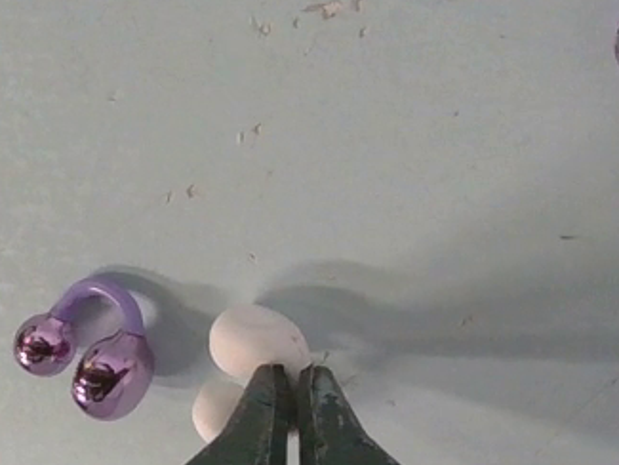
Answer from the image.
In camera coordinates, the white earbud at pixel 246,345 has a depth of 15.8 centimetres.
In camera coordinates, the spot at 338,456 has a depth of 9.7 centimetres.
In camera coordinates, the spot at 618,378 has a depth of 14.4 centimetres.
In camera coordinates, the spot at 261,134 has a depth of 14.6 centimetres.
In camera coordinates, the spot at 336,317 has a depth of 15.5 centimetres.
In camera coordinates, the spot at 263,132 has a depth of 14.6 centimetres.
